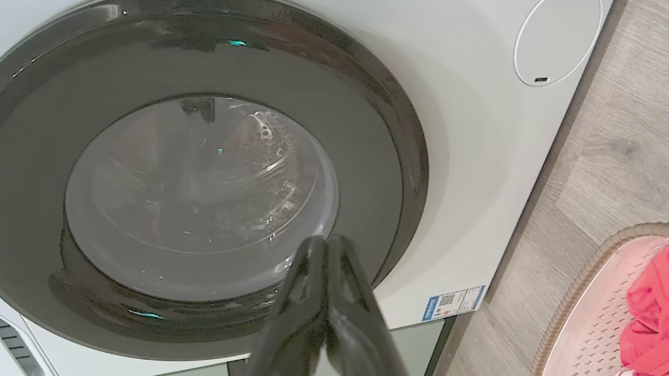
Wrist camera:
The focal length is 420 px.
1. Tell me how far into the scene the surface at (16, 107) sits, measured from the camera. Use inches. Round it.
Somewhere near 13 inches.
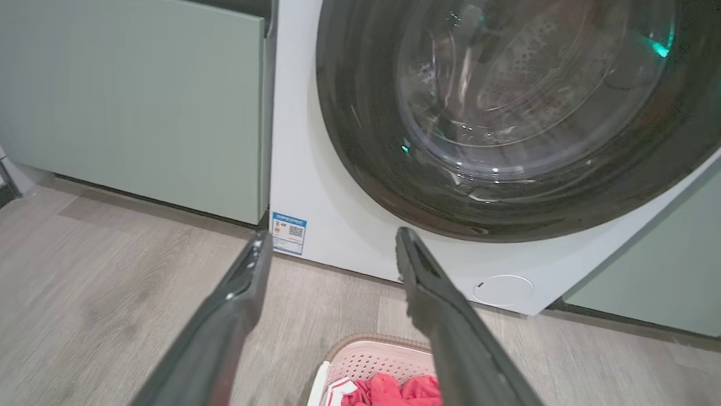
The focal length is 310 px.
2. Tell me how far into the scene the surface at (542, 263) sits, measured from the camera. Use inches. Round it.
Somewhere near 23 inches.
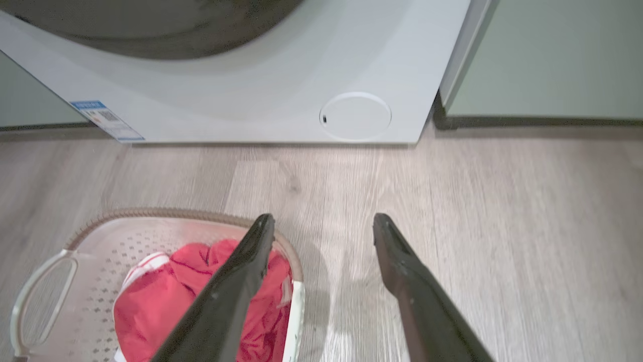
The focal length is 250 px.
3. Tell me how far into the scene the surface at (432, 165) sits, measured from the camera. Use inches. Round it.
Somewhere near 18 inches.
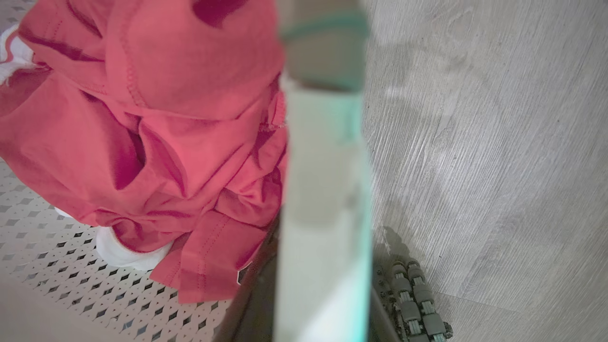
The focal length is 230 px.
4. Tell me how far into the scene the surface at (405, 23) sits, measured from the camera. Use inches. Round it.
Somewhere near 11 inches.
